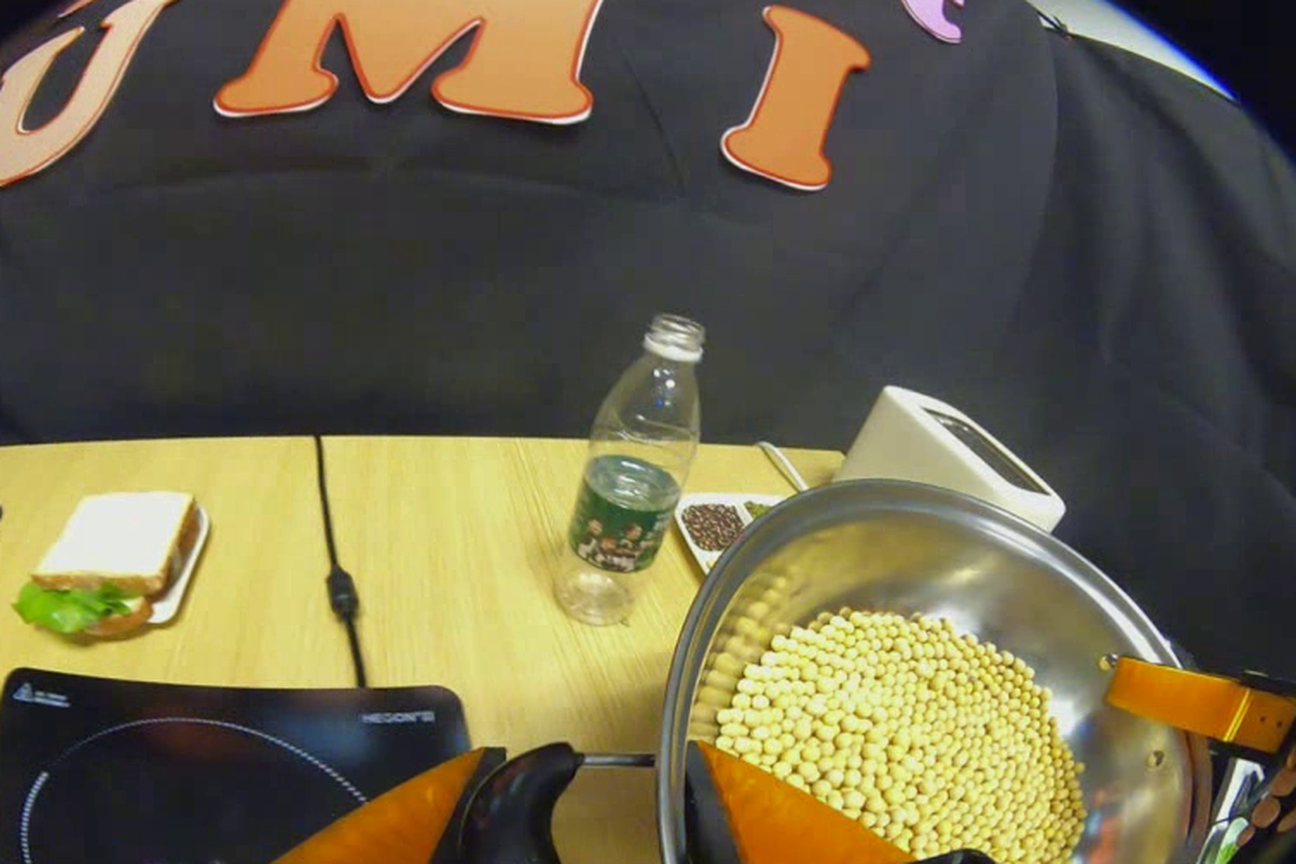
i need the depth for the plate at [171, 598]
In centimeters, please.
28.2 cm.
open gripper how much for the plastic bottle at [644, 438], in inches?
2.2 in.
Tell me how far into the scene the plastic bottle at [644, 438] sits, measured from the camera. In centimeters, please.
28.1 cm.
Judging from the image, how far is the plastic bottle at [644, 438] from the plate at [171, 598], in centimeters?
31.7 cm.
